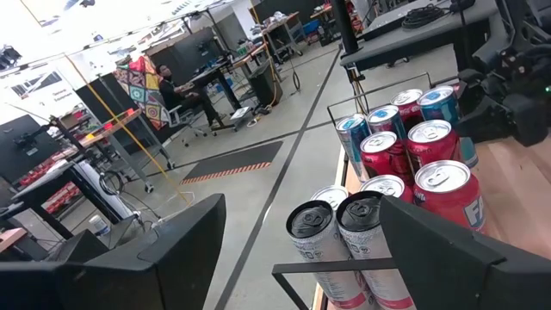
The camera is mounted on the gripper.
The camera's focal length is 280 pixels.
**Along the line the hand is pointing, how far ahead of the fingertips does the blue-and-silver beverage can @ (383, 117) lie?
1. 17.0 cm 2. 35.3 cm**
2. 35.3 cm

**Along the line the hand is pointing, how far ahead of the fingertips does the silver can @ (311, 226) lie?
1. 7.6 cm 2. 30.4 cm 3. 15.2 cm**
3. 15.2 cm

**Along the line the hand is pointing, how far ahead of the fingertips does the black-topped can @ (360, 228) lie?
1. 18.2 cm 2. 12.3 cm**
2. 12.3 cm

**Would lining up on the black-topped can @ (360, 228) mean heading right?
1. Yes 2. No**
1. Yes

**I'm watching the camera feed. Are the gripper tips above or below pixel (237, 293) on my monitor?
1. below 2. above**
2. above

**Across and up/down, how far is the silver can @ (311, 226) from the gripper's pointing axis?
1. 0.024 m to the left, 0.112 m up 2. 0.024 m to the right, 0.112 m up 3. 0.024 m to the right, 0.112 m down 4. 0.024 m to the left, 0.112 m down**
3. 0.024 m to the right, 0.112 m down

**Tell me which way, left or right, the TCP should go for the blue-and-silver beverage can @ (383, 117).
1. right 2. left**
1. right

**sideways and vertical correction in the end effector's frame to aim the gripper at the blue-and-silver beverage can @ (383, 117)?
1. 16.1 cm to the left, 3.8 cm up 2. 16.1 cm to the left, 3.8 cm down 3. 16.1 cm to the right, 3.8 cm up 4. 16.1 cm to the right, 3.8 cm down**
4. 16.1 cm to the right, 3.8 cm down

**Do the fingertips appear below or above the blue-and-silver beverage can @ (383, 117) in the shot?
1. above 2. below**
2. below

